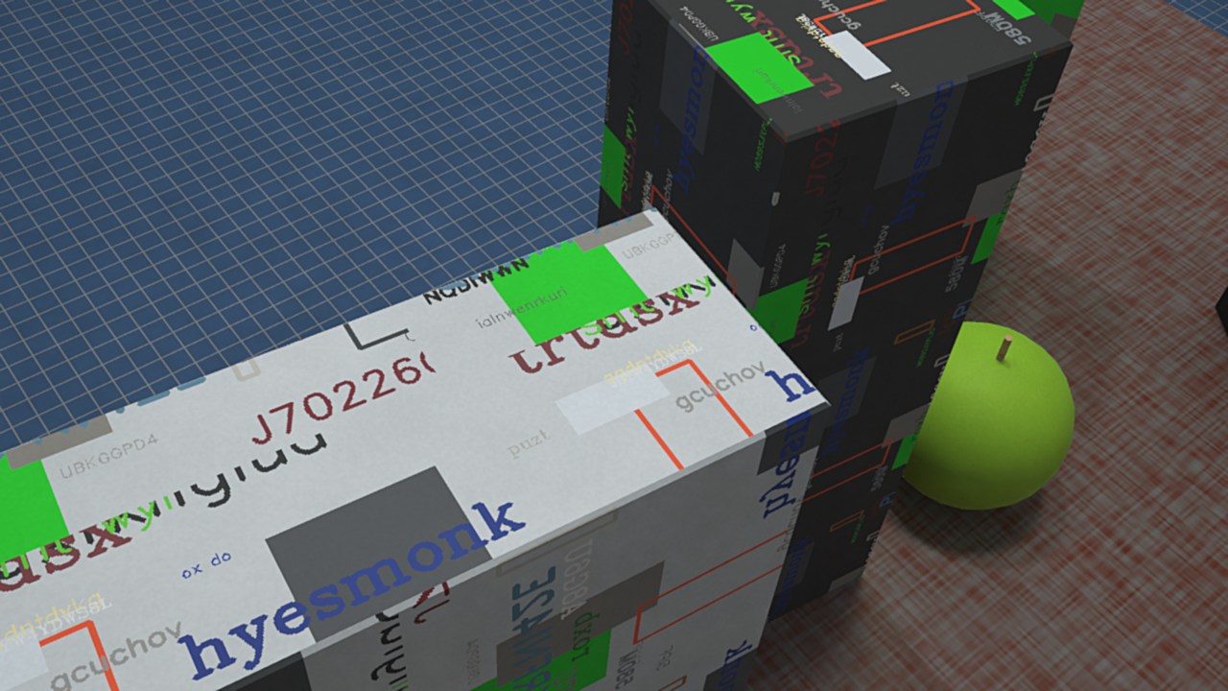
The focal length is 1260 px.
does the camera sit more than 10 cm from the box near (834, 202) Yes.
does the camera sit more than 10 cm from point (735, 493) Yes.
does the camera sit more than 40 cm from point (450, 581) No.
does the camera sit more than 14 cm from point (400, 506) Yes.
does the camera sit more than 10 cm from point (677, 12) Yes.
does the camera sit more than 30 cm from point (376, 393) No.
Estimate the distance from the camera to point (1062, 344). Tell me briefly. 49.8 cm or so.
